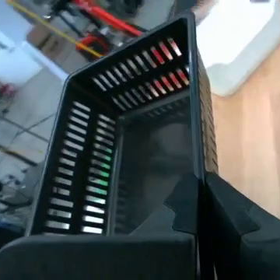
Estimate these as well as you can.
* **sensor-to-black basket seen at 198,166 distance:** 10.3cm.
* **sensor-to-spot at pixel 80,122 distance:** 20.9cm.
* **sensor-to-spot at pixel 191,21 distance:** 15.8cm.
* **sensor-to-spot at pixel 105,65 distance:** 20.2cm.
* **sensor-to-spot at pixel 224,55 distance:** 52.0cm.
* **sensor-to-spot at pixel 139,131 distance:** 21.9cm.
